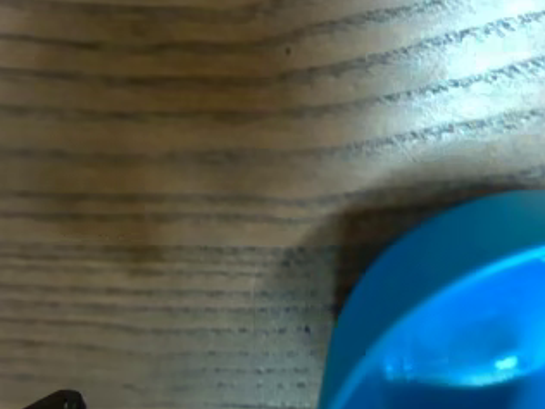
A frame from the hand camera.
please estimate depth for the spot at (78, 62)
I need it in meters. 0.116
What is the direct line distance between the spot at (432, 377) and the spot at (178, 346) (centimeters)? 5.7
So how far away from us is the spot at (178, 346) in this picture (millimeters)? 130
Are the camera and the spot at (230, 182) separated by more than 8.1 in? no
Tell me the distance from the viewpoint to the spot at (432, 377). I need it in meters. 0.121
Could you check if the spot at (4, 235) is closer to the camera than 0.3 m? yes
